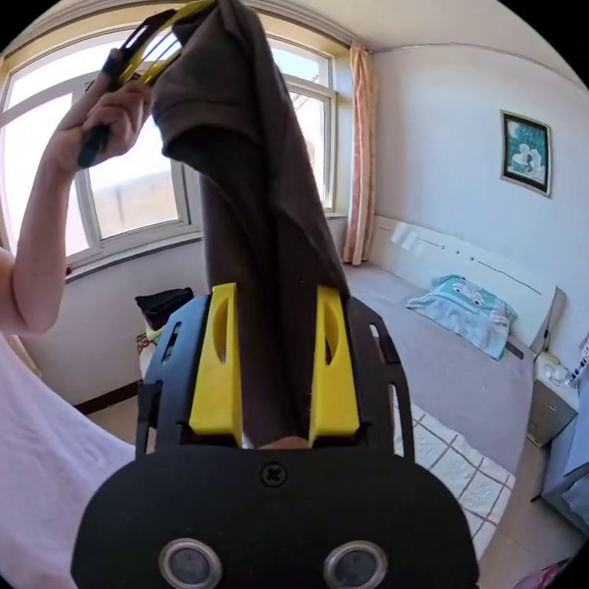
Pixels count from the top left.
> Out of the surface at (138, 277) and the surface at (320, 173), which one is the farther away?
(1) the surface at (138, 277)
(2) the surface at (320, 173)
(2)
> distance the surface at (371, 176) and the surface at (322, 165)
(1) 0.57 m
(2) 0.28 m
(1)
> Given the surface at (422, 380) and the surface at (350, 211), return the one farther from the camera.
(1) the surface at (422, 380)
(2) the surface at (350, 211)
(2)
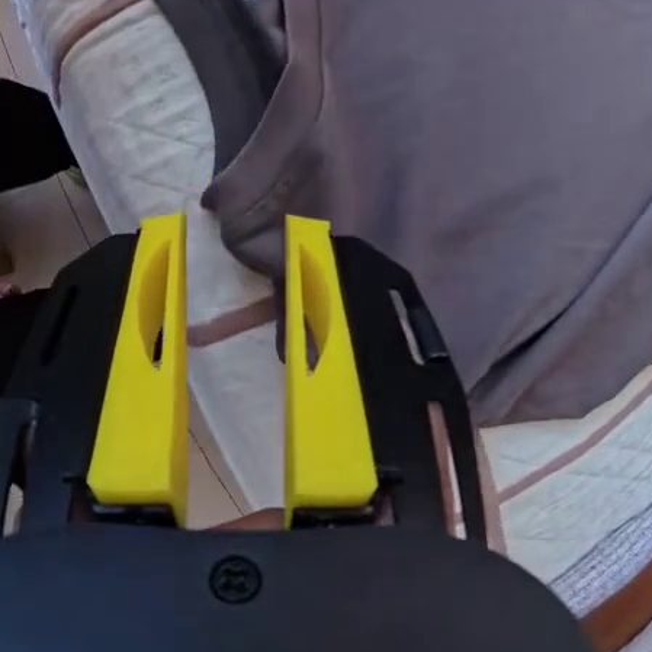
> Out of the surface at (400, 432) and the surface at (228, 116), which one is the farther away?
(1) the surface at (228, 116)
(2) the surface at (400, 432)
(1)
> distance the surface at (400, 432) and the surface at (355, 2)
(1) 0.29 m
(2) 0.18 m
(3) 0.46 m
(2)
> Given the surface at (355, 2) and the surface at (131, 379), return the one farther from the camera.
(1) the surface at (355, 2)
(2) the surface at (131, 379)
(1)
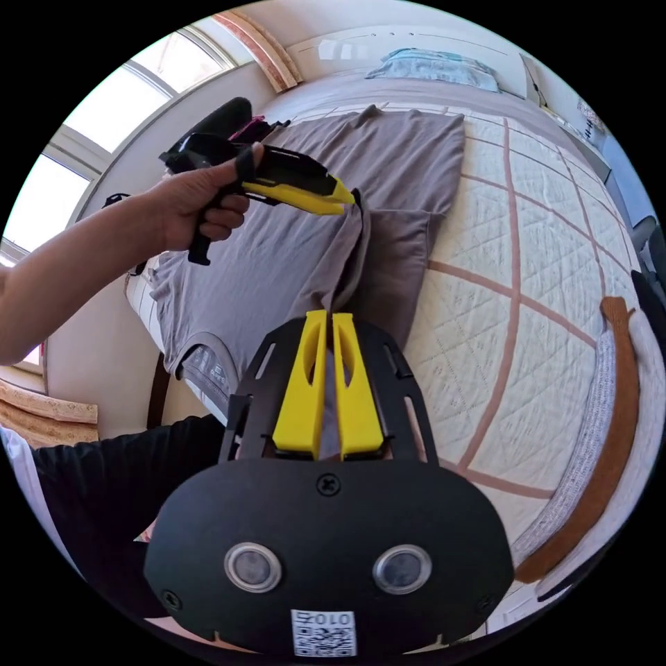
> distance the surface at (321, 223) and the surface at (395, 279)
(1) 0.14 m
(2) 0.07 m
(1)
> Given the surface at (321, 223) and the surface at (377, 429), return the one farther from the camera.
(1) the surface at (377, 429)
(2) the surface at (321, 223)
(2)
